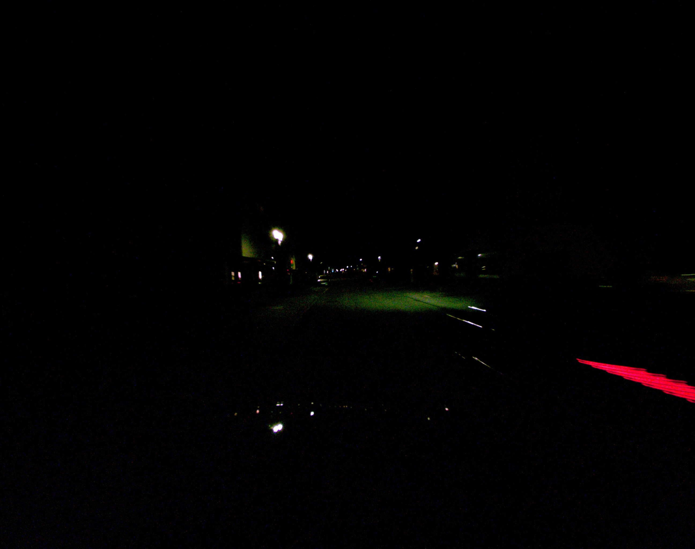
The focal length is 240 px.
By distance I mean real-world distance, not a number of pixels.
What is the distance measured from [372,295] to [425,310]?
7.82m

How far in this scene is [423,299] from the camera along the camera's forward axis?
14.2 meters

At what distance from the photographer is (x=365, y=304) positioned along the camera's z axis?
1345cm

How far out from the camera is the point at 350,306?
40.7 ft

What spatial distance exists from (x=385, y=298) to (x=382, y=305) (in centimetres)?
338

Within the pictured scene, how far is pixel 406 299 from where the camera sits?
14717 mm

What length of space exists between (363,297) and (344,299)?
1.52 meters

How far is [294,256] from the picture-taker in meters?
36.5

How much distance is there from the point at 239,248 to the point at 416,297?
41.5 ft

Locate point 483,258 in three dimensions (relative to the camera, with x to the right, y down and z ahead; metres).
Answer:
(11.88, -1.70, 21.59)

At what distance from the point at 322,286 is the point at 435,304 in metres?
22.3

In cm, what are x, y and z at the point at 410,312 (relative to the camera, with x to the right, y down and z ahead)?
(254, 146, 1004)

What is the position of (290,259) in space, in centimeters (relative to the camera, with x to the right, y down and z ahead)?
(-808, -250, 3367)

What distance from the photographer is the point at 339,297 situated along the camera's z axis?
1622 centimetres

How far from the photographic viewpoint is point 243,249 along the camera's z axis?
57.3 feet

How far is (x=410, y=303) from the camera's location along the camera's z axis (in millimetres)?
12960

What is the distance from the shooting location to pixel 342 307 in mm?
12057
